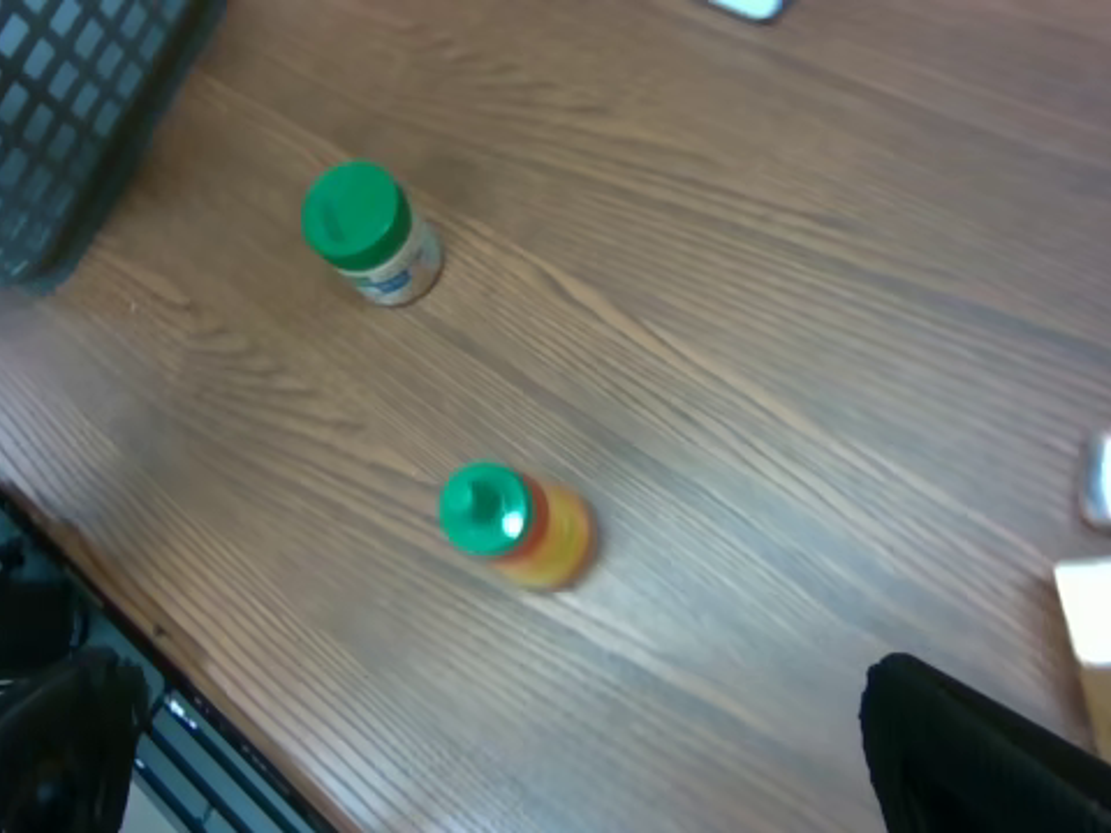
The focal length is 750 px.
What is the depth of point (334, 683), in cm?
47.8
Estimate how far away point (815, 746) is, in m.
0.404
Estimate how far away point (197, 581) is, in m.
0.521
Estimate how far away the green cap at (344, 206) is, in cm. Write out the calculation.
True size ≈ 7.1 cm
Edge pixels: (314, 182), (398, 249)
Size in pixels = √((398 − 314)² + (249 − 182)²) = 107 px
Distance from the camera = focal length × true size ÷ size in pixels = 750 × 7.1 ÷ 107 = 49.8 cm
